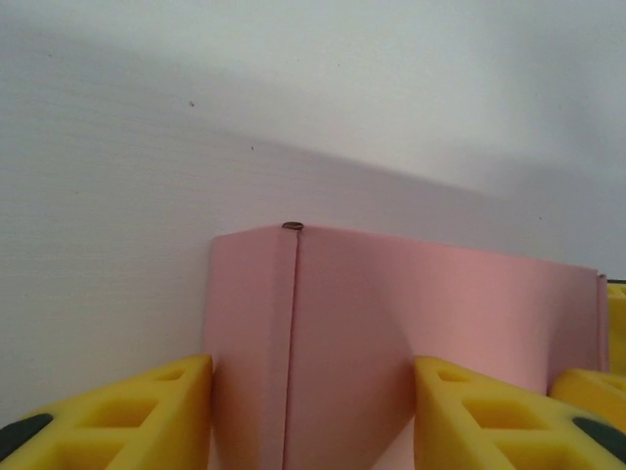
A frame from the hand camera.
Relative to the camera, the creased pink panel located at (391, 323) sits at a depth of 9.4 cm.
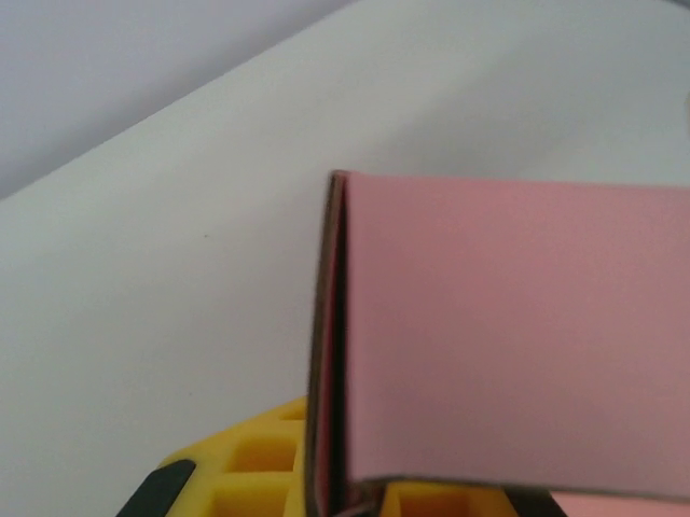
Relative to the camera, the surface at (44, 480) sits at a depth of 26.2 cm.
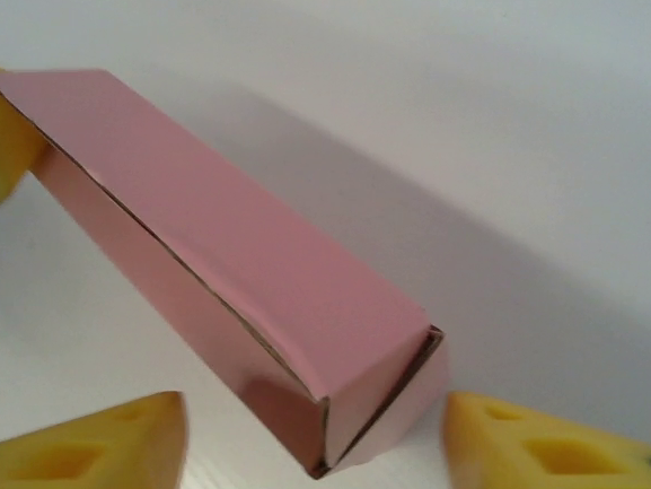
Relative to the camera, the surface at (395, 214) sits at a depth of 22.1 cm.
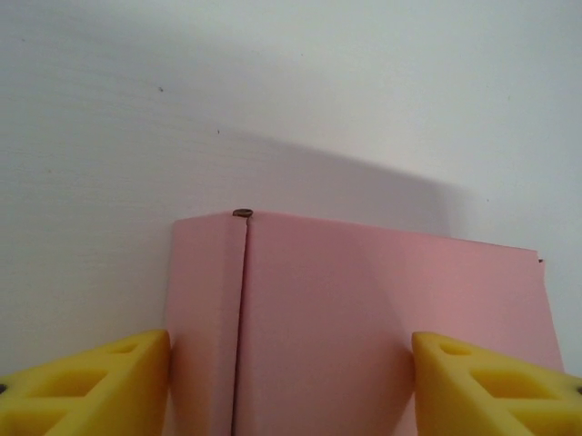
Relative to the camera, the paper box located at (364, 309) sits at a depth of 8.8 cm.
